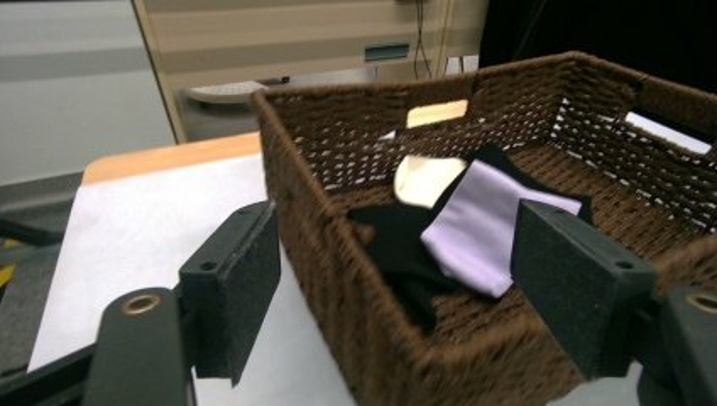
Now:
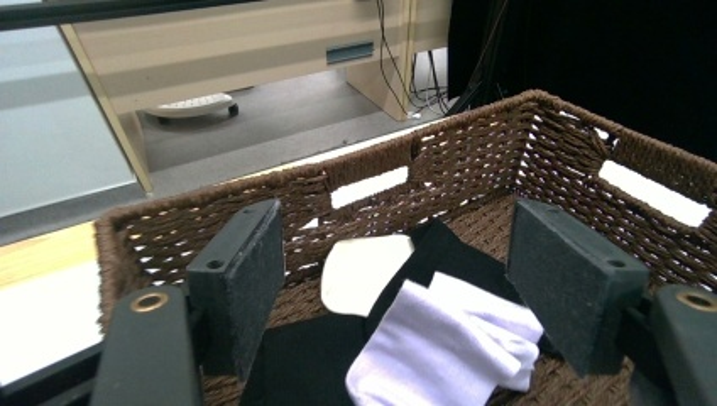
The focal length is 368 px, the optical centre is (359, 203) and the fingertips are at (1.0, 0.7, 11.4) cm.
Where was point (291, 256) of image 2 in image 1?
[371, 161]
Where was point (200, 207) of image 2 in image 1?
[317, 100]
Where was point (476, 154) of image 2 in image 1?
[521, 101]
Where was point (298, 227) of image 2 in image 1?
[380, 136]
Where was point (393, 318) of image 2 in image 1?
[460, 194]
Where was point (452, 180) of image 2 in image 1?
[500, 120]
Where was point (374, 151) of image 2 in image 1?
[445, 80]
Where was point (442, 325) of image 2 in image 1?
[501, 193]
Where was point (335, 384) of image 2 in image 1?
[410, 244]
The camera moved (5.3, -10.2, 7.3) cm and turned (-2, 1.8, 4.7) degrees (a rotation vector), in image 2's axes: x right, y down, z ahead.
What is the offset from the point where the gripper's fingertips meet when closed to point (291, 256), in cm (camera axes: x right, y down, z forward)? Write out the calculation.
In image 1: (371, 161)
Lens distortion: small
With the camera's turn undone = (371, 161) rotated by (2, -1.8, -4.7) degrees = (355, 148)
Parallax in y = 148 - 256 = -108 px
Pixels from centre = 148 - 203 = -55 px
Depth = (focal length * move down - pixels from centre * move ahead) / parallax = (368 * (-10.2) - (-55) * 7.3) / (-108) = (-3753.6 - (-401.5)) / (-108) = -3352.1 / (-108) = 31.0 cm
Right of the camera = (x - centre x) * depth / focal length = (291 - 359) * 31.0 / 368 = -5.7 cm
Down from the camera = (y - centre y) * depth / focal length = (256 - 203) * 31.0 / 368 = 4.5 cm
Offset = (right, down, depth) - fingertips = (-5.7, 4.5, 31.0) - (1.0, 0.7, 11.4) = (-6.7, 3.8, 19.6) cm
Would closing now pinch that exact spot? no
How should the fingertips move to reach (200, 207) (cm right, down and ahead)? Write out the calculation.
In image 1: (317, 100)
Lens distortion: small
With the camera's turn undone = (317, 100) rotated by (2, -1.8, -4.7) degrees = (296, 90)
Parallax in y = 90 - 207 = -117 px
Pixels from centre = 90 - 203 = -113 px
Depth = (focal length * move down - pixels from centre * move ahead) / parallax = (368 * (-10.2) - (-113) * 7.3) / (-117) = (-3753.6 - (-824.9)) / (-117) = -2928.7 / (-117) = 25.0 cm
Right of the camera = (x - centre x) * depth / focal length = (200 - 359) * 25.0 / 368 = -10.8 cm
Down from the camera = (y - centre y) * depth / focal length = (207 - 203) * 25.0 / 368 = 0.3 cm
Offset = (right, down, depth) - fingertips = (-10.8, 0.3, 25.0) - (1.0, 0.7, 11.4) = (-11.8, -0.4, 13.6) cm
Would closing now pinch that exact spot? no
